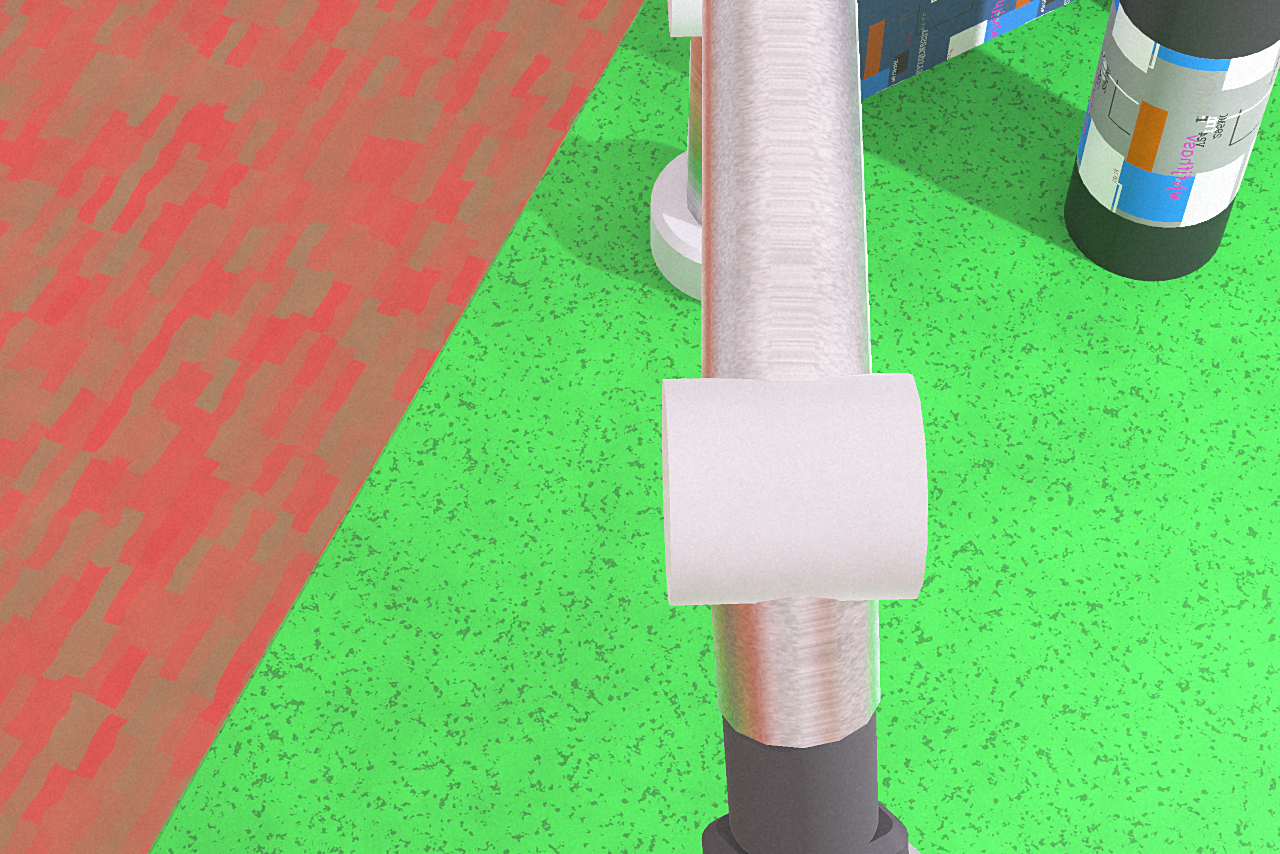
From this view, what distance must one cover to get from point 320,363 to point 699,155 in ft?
3.831

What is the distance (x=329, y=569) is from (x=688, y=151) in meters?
0.246

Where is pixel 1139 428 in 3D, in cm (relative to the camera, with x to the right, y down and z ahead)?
(22.5, 0.1, 103.6)

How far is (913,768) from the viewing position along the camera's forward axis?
3.086 ft

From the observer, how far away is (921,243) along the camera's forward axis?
109.6 cm

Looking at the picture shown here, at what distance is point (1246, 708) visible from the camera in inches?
37.64

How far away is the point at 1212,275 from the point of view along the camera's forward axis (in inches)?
42.71

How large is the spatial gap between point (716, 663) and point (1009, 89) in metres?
0.592

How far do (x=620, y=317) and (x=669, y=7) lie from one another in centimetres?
17.3

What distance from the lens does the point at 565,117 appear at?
231.3cm

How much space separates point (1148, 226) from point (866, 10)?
169 millimetres

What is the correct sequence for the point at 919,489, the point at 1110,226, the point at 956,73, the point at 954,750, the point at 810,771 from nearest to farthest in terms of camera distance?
the point at 919,489, the point at 810,771, the point at 954,750, the point at 1110,226, the point at 956,73

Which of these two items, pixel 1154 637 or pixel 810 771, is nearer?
pixel 810 771

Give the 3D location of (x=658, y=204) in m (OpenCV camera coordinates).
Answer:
(0.009, -0.103, 1.065)

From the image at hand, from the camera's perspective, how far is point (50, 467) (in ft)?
6.807

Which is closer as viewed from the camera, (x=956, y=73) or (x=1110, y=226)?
(x=1110, y=226)

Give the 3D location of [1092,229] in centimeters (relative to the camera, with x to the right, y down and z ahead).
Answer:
(21.1, -9.2, 107.5)

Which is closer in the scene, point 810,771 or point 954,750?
point 810,771

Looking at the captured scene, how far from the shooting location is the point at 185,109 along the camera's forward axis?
231.9cm

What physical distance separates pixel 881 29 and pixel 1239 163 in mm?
187

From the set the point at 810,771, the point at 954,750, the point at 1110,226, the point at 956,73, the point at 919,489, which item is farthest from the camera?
the point at 956,73

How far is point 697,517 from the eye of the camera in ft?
1.900

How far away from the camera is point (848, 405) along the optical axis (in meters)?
0.588
